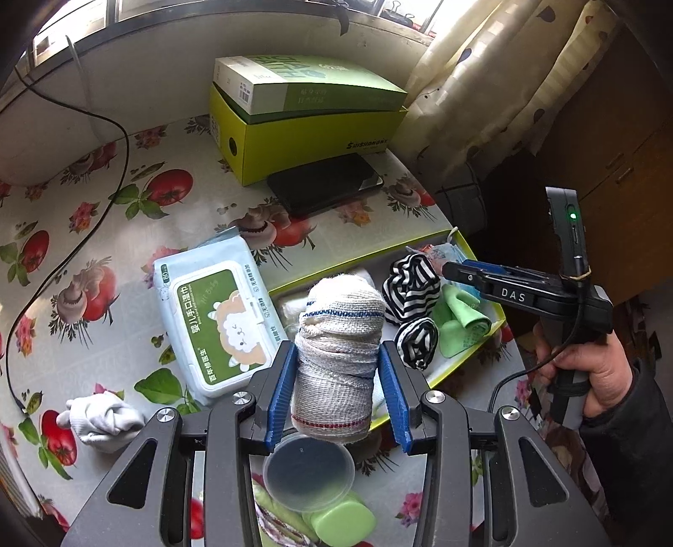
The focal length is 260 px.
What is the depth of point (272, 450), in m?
0.07
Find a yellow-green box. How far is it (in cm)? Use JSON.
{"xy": [258, 150], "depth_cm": 26.6}
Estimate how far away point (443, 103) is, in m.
0.34
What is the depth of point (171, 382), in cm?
19.7
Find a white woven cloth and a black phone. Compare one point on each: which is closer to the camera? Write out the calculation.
White woven cloth: pixel (337, 338), depth: about 10.9 cm
Black phone: pixel (309, 189), depth: about 32.4 cm
Depths: 10.9 < 32.4
Answer: white woven cloth
